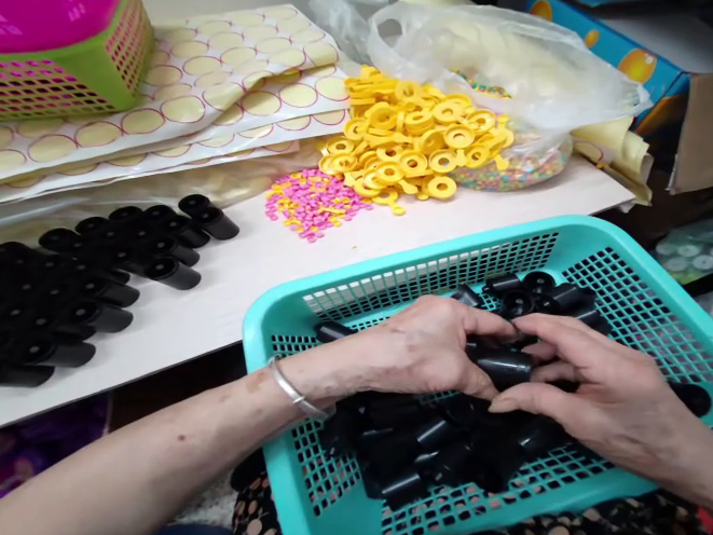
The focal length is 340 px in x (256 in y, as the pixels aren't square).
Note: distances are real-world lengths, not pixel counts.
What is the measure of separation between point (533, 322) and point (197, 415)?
20.3cm

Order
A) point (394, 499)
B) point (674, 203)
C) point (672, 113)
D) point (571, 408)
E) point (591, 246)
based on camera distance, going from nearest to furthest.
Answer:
point (571, 408) → point (394, 499) → point (591, 246) → point (672, 113) → point (674, 203)

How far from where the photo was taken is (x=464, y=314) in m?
0.197

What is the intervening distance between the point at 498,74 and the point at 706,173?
0.997 feet

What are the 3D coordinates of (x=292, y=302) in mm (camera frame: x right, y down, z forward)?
(-52, 39, 303)

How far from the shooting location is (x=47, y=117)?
1.242ft

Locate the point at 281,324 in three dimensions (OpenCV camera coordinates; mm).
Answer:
(-61, 64, 306)

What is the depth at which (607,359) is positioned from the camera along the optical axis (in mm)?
161

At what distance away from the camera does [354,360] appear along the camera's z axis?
19.0 centimetres

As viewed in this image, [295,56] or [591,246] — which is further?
[295,56]

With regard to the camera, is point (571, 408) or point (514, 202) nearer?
point (571, 408)

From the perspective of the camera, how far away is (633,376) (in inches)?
5.95

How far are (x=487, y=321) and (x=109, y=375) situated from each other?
33.5 cm

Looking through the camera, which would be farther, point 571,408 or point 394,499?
point 394,499

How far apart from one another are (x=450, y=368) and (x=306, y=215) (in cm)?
27.7

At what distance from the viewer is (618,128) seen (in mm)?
327

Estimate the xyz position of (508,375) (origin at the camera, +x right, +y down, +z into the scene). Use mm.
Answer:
(97, 92, 209)

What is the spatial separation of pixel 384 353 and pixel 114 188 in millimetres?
372

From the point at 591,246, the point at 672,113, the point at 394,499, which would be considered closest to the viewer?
the point at 394,499

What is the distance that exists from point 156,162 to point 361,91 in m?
0.241

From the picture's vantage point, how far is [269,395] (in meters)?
0.194

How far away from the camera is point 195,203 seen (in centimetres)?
38.9

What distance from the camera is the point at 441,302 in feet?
0.655
